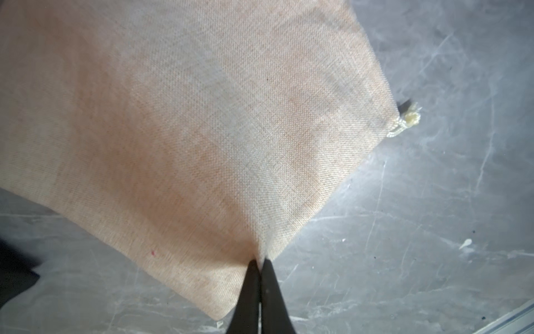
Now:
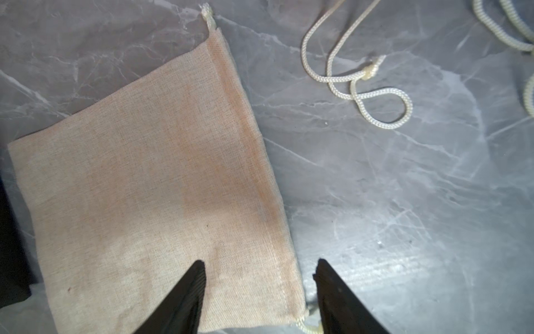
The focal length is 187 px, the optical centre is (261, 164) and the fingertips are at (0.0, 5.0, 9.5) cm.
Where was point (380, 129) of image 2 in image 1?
out of view
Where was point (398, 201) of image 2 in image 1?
[441, 28]
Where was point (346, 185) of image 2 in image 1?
[393, 22]
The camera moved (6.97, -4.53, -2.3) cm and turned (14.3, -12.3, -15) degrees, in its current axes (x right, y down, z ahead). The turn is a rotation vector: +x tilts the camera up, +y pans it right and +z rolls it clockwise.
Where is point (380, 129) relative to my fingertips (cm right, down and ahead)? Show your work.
In image 1: out of view, so can't triangulate
Depth by eye ≈ 14.0 cm
Right of the camera = (x − centre x) × depth ÷ focal length = (380 − 261) × 14.0 ÷ 187 = 8.9 cm
Down from the camera = (y − centre y) × depth ÷ focal length = (129 − 164) × 14.0 ÷ 187 = -2.6 cm
From the fingertips = (right, down, depth) − fingertips = (8.9, -2.6, 14.0) − (0.0, 5.0, 9.5) = (8.9, -7.6, 4.5) cm
Between the fingers? no
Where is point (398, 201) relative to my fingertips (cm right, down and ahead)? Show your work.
In image 1: (441, 28)
Lens distortion: small
Without the rotation = (441, 28) rotated by (-14.3, 12.3, 15) degrees = (538, 123)
Disparity in x = 538 − 398 = 140 px
Pixels from centre = 538 − 261 = 277 px
Depth = (focal length × move right − pixels from centre × move ahead) ÷ disparity = (187 × 6.97 − 277 × (-2.3)) ÷ 140 = (1303.39 − (-637.1)) ÷ 140 = 1940.49 ÷ 140 = 13.9 cm
Right of the camera ≈ 10.2 cm
Down from the camera ≈ 2.6 cm
From the fingertips = (right, down, depth) − fingertips = (10.2, 2.6, 13.9) − (0.0, 5.0, 9.5) = (10.2, -2.4, 4.4) cm
Between the fingers? no
